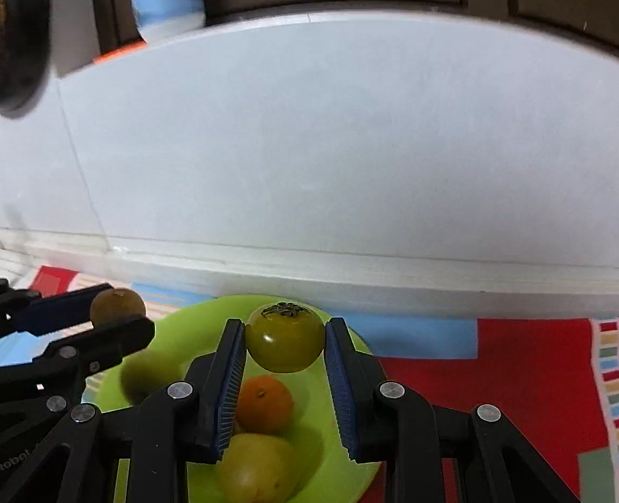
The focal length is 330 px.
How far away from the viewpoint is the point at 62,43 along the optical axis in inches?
8.18

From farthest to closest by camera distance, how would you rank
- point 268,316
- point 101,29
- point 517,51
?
point 101,29 → point 517,51 → point 268,316

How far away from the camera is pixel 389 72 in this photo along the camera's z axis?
0.185 metres

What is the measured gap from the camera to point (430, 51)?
0.558 ft

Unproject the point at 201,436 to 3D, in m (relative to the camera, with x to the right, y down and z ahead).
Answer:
(-0.023, 0.041, 0.061)

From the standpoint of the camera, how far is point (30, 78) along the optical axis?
204 millimetres

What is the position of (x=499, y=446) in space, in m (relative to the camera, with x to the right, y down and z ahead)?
(0.040, 0.041, 0.052)

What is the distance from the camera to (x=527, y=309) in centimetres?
24.8

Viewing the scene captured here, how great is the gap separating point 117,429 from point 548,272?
0.318m

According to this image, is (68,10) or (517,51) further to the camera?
(68,10)

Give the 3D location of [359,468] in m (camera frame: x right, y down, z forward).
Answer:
(0.033, 0.132, 0.168)

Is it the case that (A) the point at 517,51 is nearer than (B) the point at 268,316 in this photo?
No

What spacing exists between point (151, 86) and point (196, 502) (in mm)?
302

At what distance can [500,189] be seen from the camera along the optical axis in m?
0.214

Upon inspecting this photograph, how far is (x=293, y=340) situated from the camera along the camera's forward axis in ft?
0.343

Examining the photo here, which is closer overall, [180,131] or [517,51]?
[517,51]

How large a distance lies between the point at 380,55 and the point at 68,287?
41.1cm

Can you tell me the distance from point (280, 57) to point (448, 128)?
12.2 cm

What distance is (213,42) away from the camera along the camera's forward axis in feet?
0.621

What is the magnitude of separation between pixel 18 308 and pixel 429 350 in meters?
0.278

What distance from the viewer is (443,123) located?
0.197 metres

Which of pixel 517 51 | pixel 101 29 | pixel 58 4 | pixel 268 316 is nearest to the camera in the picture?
pixel 268 316

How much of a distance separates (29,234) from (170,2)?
1.319 ft
